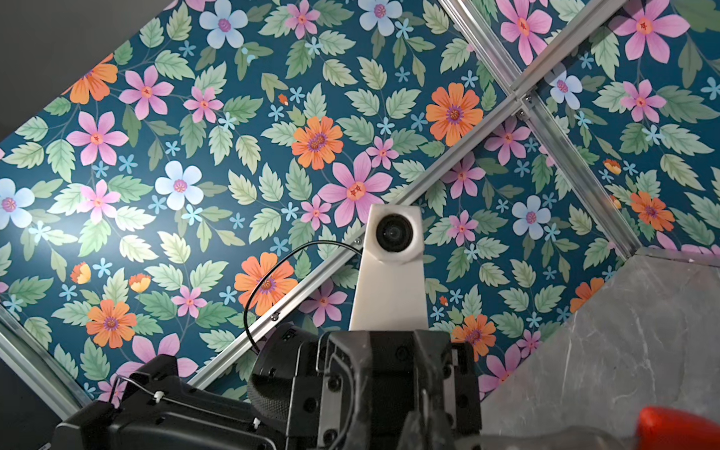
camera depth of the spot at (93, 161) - 0.765 m.
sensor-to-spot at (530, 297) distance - 0.676 m.
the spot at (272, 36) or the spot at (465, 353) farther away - The spot at (272, 36).
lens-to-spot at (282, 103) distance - 0.725 m.
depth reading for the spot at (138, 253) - 0.758 m.
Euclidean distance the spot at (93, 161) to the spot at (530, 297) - 0.916 m.
